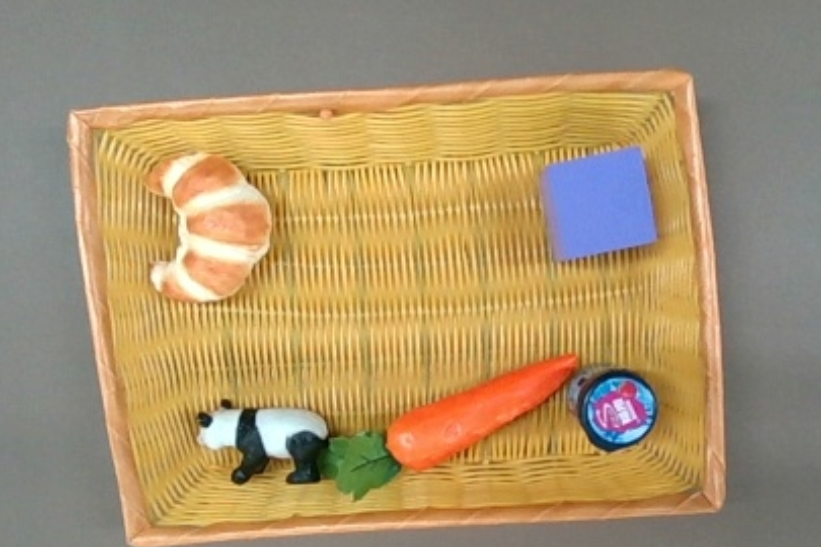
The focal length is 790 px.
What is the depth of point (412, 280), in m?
0.557
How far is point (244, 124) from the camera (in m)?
0.504
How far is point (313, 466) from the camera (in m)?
0.537
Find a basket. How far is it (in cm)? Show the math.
Location: (410, 284)
Edges: (92, 329), (715, 288)
Apparent span = sqrt((715 - 92)^2 + (329 - 288)^2) = 624 px
True span ≈ 39.8 cm
Distance = focal length * true span / apparent span = 790 * 39.8 / 624 = 50.4 cm
